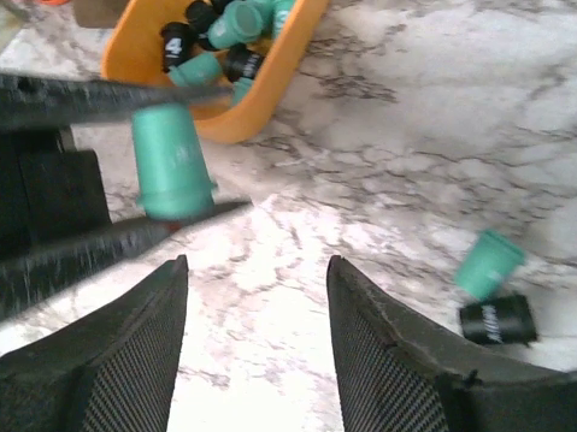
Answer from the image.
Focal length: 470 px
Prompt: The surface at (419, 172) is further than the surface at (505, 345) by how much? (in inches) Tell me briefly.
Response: Something like 1.9 inches.

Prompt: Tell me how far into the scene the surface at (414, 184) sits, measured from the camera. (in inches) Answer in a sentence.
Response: It's about 14.5 inches away.

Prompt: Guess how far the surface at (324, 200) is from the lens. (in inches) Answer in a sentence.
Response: It's roughly 15.2 inches from the lens.

